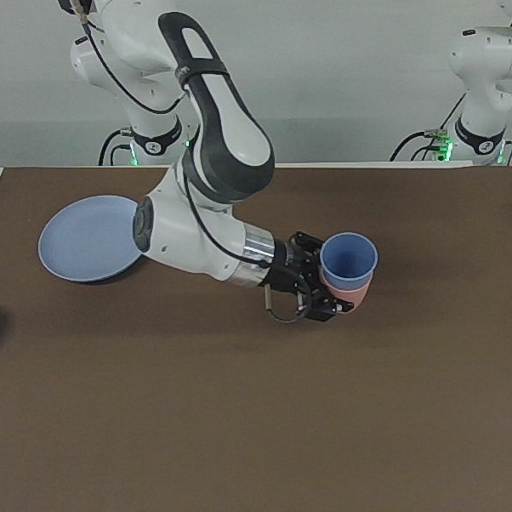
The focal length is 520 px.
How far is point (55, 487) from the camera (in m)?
0.82
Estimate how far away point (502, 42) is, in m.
1.11
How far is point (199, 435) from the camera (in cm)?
87.1
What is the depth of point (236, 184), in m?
0.64
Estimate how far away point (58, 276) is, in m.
1.05
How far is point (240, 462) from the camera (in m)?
0.85
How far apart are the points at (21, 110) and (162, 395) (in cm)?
142.3
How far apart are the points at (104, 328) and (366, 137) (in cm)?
131.9
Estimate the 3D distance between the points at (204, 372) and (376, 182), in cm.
58.6
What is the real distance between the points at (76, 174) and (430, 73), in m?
1.18
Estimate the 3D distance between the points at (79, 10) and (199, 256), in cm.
43.0
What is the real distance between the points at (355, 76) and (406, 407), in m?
1.24
